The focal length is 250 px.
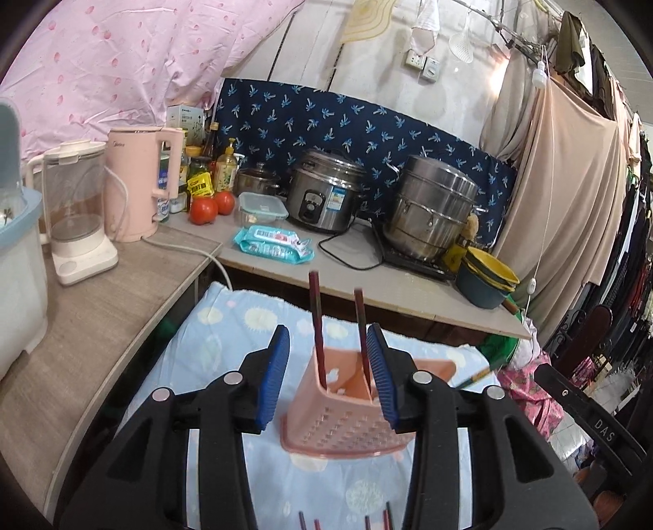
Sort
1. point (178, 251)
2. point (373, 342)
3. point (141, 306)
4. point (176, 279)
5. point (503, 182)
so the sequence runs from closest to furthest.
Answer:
point (373, 342)
point (141, 306)
point (176, 279)
point (178, 251)
point (503, 182)

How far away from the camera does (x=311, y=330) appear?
0.45 metres

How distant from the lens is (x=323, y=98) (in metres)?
0.86

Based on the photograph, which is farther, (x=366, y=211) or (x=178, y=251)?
(x=366, y=211)

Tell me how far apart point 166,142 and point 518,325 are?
1184 millimetres

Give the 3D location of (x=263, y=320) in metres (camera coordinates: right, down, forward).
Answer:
(-0.115, 0.100, 0.431)

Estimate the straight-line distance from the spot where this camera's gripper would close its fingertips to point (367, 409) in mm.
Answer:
116

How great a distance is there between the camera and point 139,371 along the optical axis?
0.26m

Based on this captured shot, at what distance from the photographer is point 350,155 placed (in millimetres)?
979

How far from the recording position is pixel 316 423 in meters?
0.21

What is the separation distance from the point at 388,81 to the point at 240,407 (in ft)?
4.13

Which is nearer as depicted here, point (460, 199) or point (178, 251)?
point (178, 251)

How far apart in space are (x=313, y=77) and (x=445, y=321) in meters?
1.11

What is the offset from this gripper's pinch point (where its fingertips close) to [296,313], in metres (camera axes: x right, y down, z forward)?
(-0.059, 0.062, 0.349)

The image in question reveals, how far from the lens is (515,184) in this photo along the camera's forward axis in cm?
90.3

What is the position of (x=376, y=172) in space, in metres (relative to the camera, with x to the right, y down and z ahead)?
(0.209, -0.393, 1.013)

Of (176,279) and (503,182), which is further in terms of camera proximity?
(503,182)

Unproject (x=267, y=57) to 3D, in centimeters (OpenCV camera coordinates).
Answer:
(-27.9, -96.7, 85.0)

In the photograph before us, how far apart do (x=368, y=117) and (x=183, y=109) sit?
73.9cm

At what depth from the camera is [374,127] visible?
0.91 m

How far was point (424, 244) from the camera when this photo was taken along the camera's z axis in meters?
0.76

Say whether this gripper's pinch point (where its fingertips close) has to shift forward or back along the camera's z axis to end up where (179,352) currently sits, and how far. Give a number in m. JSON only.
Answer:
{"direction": "forward", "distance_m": 0.174}

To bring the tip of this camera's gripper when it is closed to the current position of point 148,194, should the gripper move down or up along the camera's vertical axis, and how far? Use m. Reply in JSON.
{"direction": "up", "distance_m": 0.181}

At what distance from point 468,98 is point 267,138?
3.330ft

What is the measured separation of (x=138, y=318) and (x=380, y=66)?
1.26 m

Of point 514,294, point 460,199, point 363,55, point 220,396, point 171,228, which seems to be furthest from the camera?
point 514,294

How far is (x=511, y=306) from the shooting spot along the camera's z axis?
2.582ft
